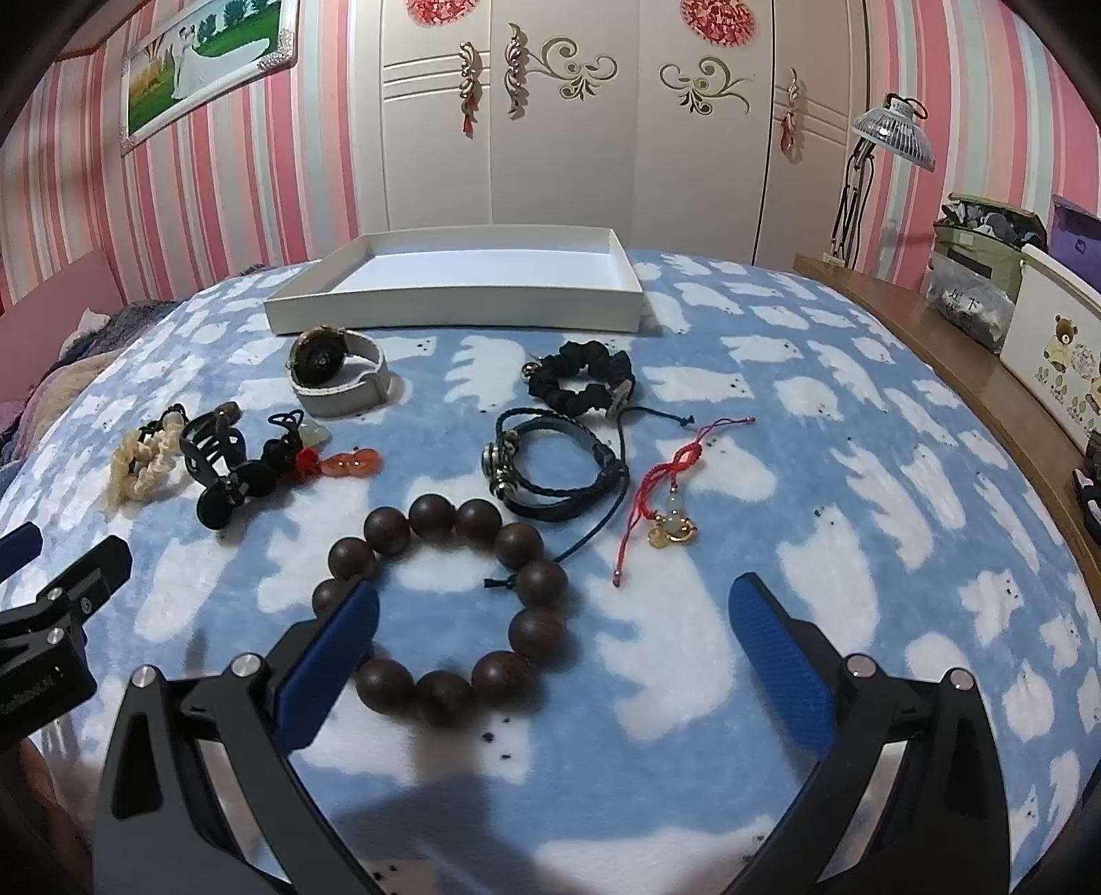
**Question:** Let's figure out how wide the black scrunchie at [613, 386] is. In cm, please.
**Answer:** 6.2 centimetres.

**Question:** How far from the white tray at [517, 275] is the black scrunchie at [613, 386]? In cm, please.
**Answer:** 23.9 centimetres.

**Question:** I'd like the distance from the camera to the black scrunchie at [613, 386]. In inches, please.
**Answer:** 9.4 inches.

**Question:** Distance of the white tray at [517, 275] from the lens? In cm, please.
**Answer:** 41.3 centimetres.

